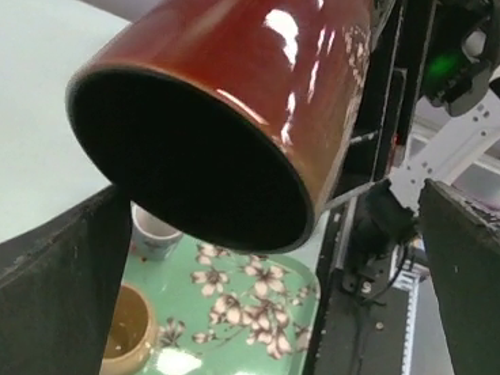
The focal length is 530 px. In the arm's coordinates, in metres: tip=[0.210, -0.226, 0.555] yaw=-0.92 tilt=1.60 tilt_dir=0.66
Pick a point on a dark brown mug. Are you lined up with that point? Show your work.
Dark brown mug: at (190, 141)
Spot straight below the gripper: (275, 192)
Error right in the image ≈ -0.025 m
Error up in the image ≈ 0.015 m
Image right, in the arm's axes = (cos(yaw), sin(yaw)) = (cos(-0.92), sin(-0.92)) = (0.606, -0.796)
Image up, in the arm's axes = (-sin(yaw), cos(yaw)) = (0.796, 0.606)
Move = error right × image right + error up × image up = -0.025 × (0.606, -0.796) + 0.015 × (0.796, 0.606) = (-0.003, 0.029) m
Target = tip + move = (0.210, -0.226) + (-0.003, 0.029) = (0.207, -0.197) m
Distance to move = √((-0.003)² + 0.029²) = 0.029 m
Lined up (within 0.02 m)? 0.029 ≥ 0.02, so no
